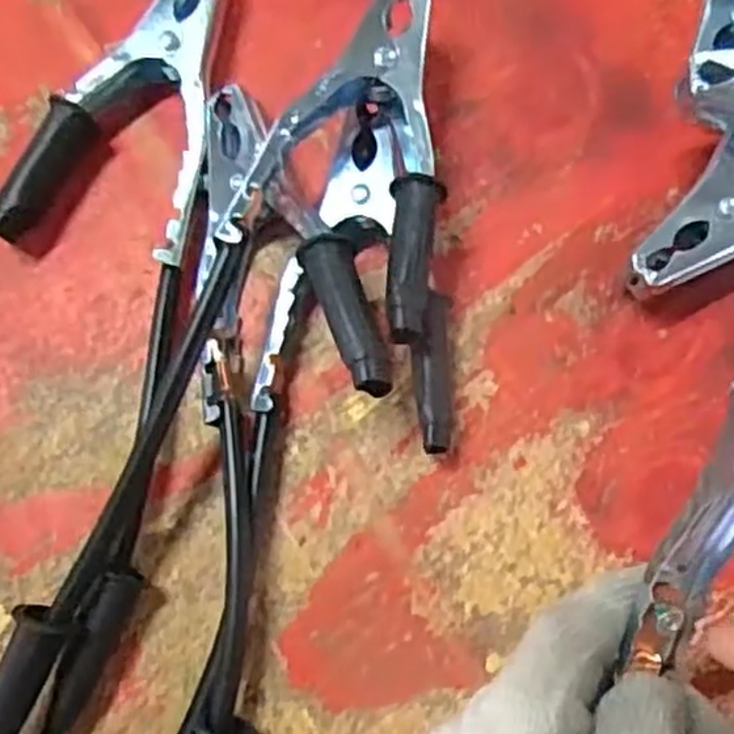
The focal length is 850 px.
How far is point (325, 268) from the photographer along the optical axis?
1.028 feet

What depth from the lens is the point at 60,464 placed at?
0.349 m

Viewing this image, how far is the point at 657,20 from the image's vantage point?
37.8 centimetres

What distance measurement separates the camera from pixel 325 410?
0.345m

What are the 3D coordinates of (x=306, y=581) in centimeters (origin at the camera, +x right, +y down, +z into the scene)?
(-2.3, 8.6, 32.8)

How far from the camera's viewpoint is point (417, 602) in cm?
32.2

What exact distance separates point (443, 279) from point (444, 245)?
15mm

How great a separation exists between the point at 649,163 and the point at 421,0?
11.5cm

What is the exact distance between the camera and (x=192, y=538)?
0.337 meters

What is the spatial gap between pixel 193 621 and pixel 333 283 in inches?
5.60

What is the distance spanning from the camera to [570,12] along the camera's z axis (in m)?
0.383

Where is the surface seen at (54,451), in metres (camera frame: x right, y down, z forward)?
(-0.125, 0.036, 0.351)

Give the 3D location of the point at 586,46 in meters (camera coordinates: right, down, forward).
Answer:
(0.097, -0.138, 0.378)

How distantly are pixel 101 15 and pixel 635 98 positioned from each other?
0.238m

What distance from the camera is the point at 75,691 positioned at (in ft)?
1.036

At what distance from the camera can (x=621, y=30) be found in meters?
0.379
